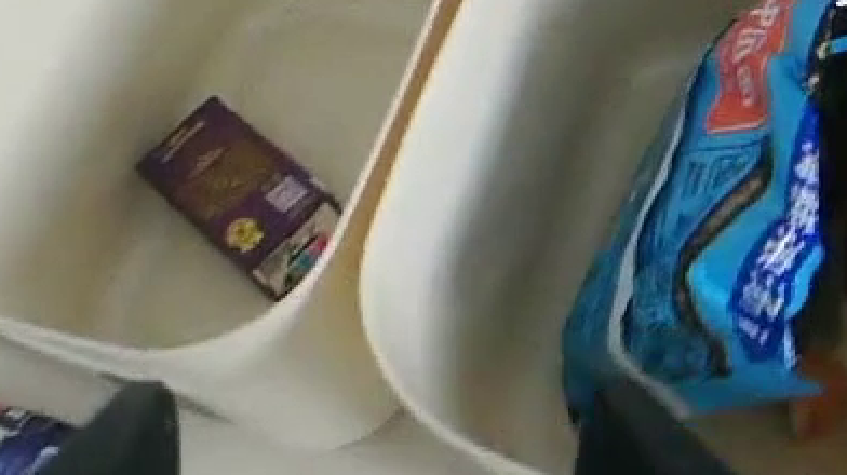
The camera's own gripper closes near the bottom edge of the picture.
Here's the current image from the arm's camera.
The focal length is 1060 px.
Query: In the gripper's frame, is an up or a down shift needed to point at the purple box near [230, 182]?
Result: Down
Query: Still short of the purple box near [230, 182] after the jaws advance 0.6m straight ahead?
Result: No
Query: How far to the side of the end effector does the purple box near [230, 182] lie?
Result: Left: 0.062m
